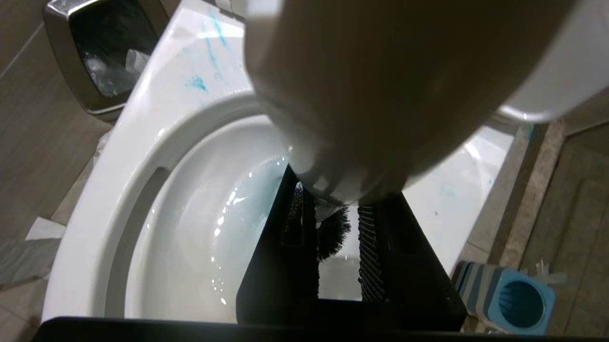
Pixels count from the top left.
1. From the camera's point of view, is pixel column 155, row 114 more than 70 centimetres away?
no
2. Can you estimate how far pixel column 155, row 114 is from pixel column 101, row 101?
Pixel column 101, row 101 and pixel column 155, row 114 are 20.6 centimetres apart.
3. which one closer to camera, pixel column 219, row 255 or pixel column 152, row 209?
Pixel column 219, row 255 and pixel column 152, row 209 differ in depth, and the closer of them is pixel column 152, row 209.
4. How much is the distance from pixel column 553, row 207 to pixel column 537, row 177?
The estimated distance from pixel column 537, row 177 to pixel column 553, row 207 is 7.9 centimetres.
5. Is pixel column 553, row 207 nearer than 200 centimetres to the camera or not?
yes
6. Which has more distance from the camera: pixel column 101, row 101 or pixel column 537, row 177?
Looking at pixel column 537, row 177 and pixel column 101, row 101, the one further back is pixel column 537, row 177.
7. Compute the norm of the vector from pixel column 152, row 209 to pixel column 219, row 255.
A straight line from pixel column 152, row 209 to pixel column 219, row 255 would be 12.7 centimetres long.
